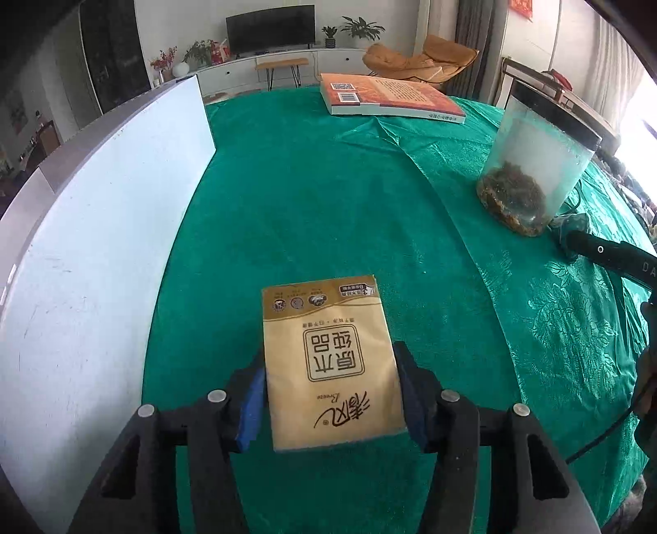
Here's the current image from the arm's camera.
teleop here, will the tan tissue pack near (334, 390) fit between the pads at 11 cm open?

Yes

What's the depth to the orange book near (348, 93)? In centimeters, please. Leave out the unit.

27.5

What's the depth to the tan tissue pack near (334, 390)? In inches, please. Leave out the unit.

3.5

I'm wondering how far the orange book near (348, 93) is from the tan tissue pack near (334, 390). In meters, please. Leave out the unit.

0.353

